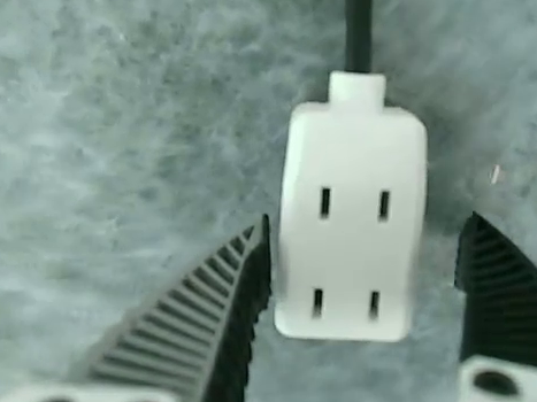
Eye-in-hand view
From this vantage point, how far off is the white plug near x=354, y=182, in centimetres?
The estimated depth of the white plug near x=354, y=182 from the camera is 10.8cm.
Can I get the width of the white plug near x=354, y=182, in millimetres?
A gripper closing on the white plug near x=354, y=182 needs an opening of about 30mm.
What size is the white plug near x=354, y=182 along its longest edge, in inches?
The true length of the white plug near x=354, y=182, not its pixel size, is 2.2in.
